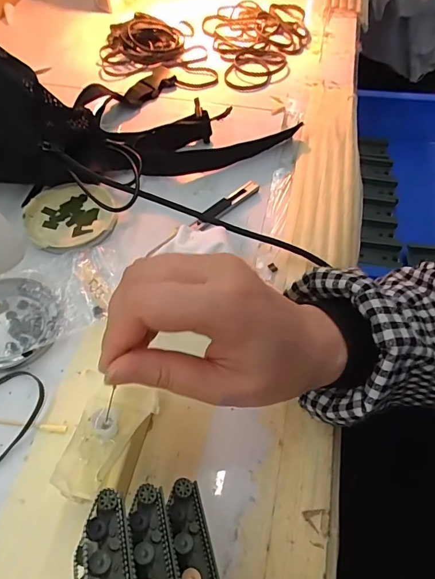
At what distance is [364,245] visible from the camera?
579mm

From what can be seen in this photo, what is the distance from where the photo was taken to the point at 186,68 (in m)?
0.534

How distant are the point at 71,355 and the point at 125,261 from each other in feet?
0.301

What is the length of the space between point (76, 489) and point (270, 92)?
0.461 m

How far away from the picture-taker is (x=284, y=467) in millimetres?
253

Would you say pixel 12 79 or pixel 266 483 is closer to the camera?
pixel 266 483

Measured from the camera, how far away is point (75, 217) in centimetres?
38.0

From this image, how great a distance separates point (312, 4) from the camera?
654 mm

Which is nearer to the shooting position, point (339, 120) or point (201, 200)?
point (201, 200)

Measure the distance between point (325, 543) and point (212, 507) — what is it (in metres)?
0.069

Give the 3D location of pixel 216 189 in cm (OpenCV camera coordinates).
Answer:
(-0.2, -9.3, 40.8)

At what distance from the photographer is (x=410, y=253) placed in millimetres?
573

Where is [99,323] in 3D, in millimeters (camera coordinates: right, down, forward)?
(-88, 28, 301)

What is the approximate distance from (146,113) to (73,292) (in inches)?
10.06

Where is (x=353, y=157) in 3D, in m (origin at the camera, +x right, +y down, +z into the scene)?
(0.134, -0.127, 0.425)

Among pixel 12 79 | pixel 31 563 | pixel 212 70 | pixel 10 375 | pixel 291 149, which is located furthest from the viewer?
pixel 212 70

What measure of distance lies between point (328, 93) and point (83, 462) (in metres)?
0.474

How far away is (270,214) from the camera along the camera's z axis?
1.278 ft

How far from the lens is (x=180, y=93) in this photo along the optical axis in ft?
1.644

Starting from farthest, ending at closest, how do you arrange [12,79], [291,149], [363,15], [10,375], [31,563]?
[363,15] → [291,149] → [12,79] → [10,375] → [31,563]

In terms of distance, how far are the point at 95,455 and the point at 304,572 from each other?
0.136m

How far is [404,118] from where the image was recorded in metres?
0.692
